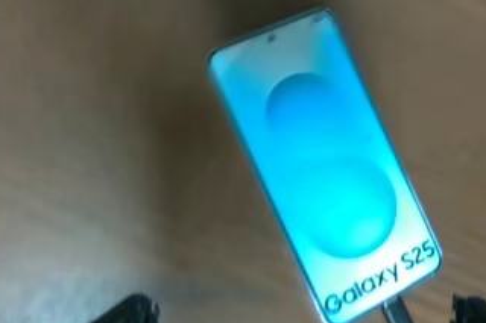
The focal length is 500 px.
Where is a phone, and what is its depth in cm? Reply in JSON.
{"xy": [339, 190], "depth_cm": 23.7}
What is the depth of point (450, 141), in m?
0.270
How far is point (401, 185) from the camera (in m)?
0.247
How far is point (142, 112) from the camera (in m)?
0.225
